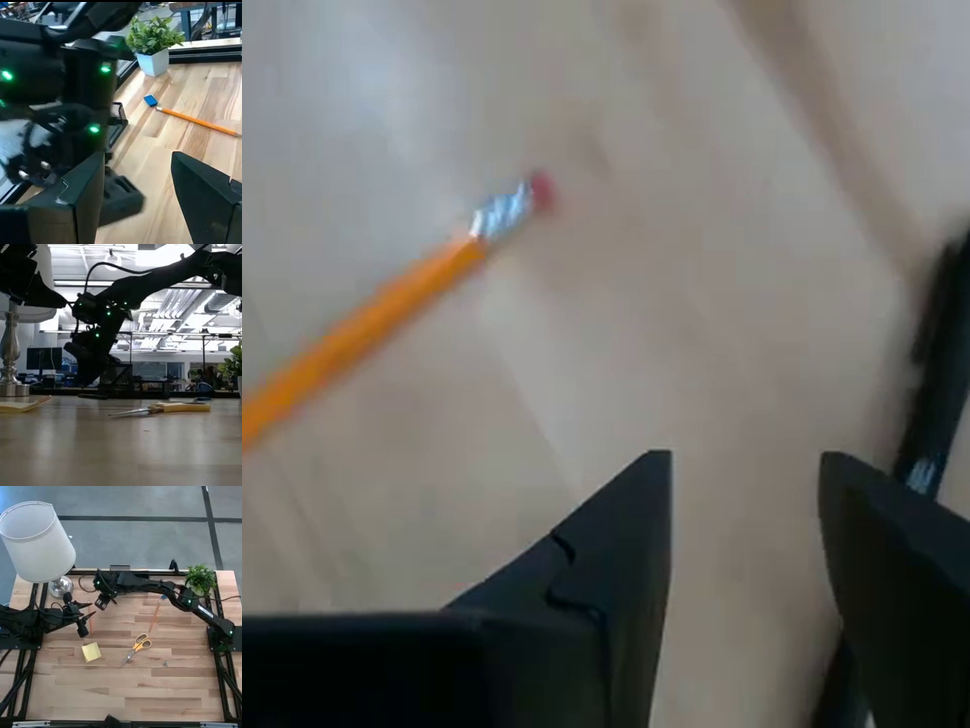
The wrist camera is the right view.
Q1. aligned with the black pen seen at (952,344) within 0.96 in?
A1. nope

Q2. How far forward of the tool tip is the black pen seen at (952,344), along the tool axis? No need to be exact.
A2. That'd be 0.04 m.

